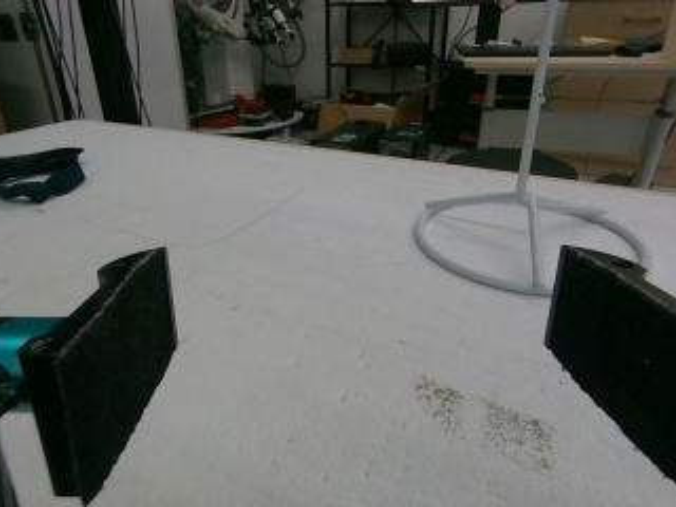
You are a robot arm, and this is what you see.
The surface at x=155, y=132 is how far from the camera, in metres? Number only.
0.577

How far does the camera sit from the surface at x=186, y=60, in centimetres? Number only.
288.3

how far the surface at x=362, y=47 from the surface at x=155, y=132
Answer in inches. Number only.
110.4

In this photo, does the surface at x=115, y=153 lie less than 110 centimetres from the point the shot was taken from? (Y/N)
Y

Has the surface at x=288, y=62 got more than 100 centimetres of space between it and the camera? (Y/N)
Y

